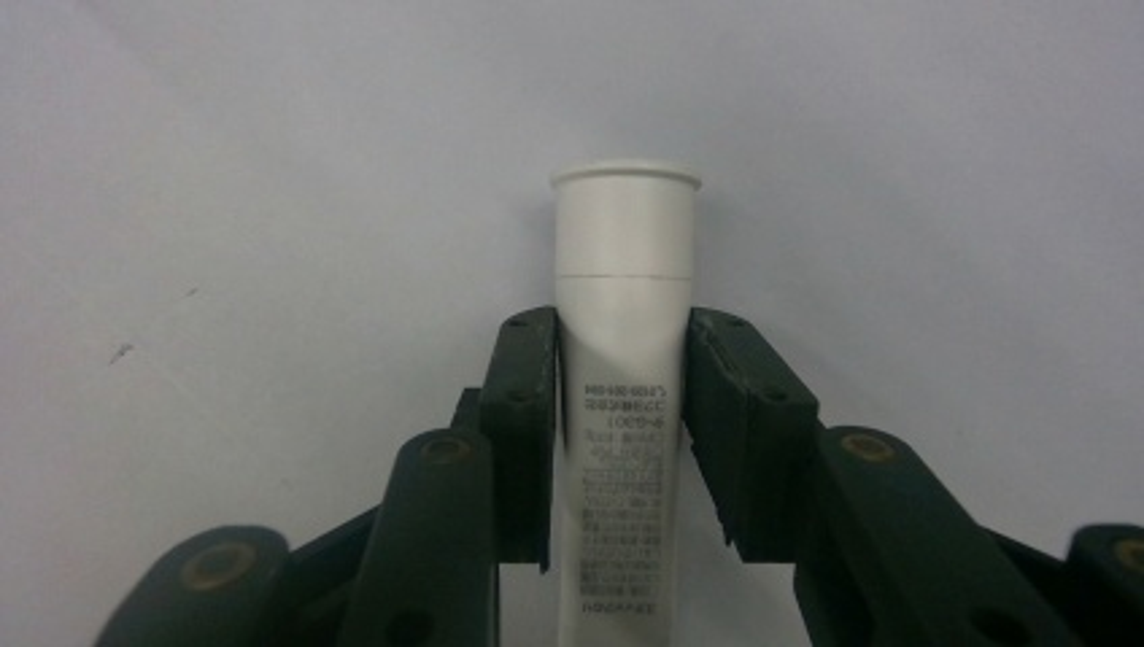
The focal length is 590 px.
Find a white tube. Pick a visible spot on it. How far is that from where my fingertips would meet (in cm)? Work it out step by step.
Where the fingertips would meet: pixel (617, 356), depth ≈ 11.2 cm
White tube: pixel (624, 200), depth ≈ 7.9 cm
Ahead = object depth - fingertip depth = 7.9 - 11.2 = -3.3 cm
Right of the fingertips ≈ -0.2 cm
Down from the fingertips ≈ -2.3 cm
Straight-line distance = √(ahead² + right² + down²) = √((-3.3)² + (-0.2)² + (-2.3)²) = 4.0 cm
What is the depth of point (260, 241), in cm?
12.0
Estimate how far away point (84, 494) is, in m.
0.121
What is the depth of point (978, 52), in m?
0.116
